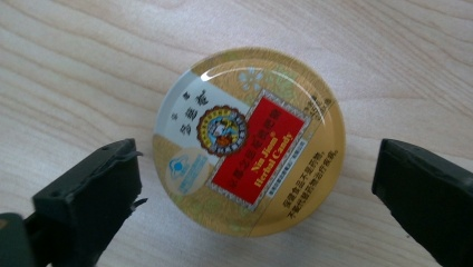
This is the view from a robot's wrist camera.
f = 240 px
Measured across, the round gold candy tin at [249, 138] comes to 3 inches.
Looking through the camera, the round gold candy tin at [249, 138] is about 3 inches away.
